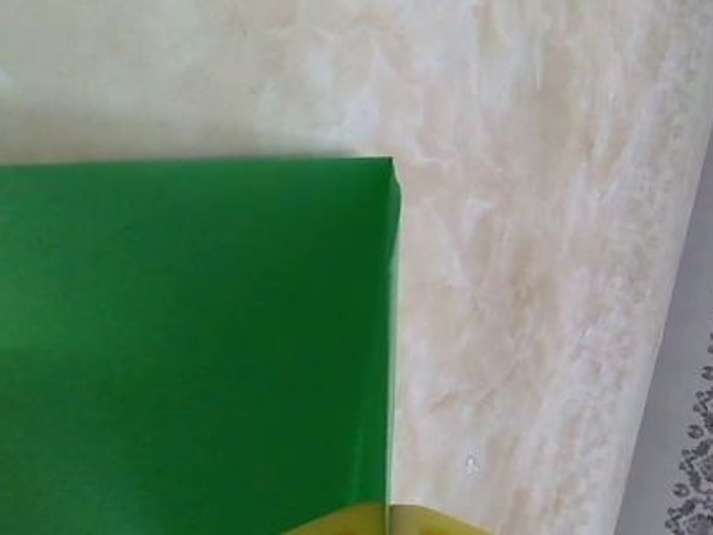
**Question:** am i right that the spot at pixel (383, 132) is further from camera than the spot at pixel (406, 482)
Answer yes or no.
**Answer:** No.

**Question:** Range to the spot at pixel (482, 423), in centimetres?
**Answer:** 26.7 centimetres.

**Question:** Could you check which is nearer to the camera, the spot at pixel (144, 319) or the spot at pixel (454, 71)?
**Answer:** The spot at pixel (144, 319).

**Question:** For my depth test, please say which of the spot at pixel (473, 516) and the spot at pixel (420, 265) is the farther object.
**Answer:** The spot at pixel (473, 516).

